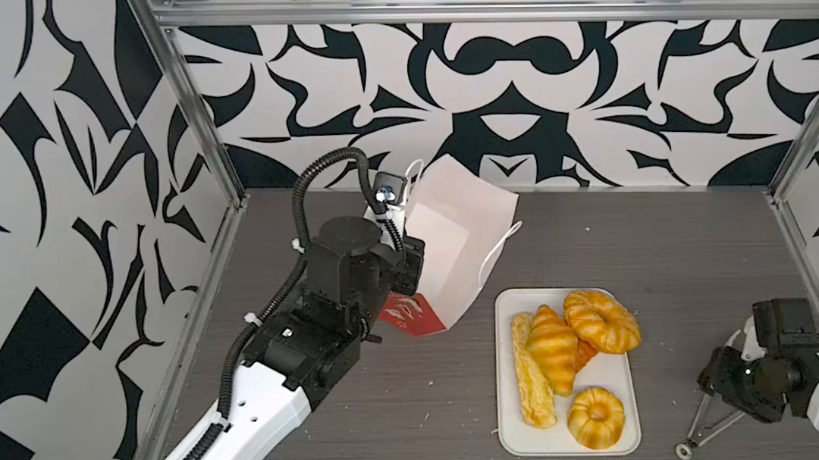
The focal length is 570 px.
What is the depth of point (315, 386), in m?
0.51
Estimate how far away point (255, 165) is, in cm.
121.7
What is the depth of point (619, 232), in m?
1.20
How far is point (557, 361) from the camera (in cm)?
89.5
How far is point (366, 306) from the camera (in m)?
0.58
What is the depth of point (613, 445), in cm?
87.6
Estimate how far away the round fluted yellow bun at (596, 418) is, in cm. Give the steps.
Actual span: about 9.1 cm
Opposite edges: (575, 438), (616, 397)
Span in pixels = sqrt((616 - 575)^2 + (438 - 397)^2) = 58 px
Distance = focal length * actual span / span in pixels = 570 * 9.1 / 58 = 89.4 cm
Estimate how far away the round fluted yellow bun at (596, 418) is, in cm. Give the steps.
Actual span: about 8.7 cm
Opposite edges: (574, 396), (617, 439)
Span in pixels = sqrt((617 - 574)^2 + (439 - 396)^2) = 61 px
Distance = focal length * actual span / span in pixels = 570 * 8.7 / 61 = 81.3 cm
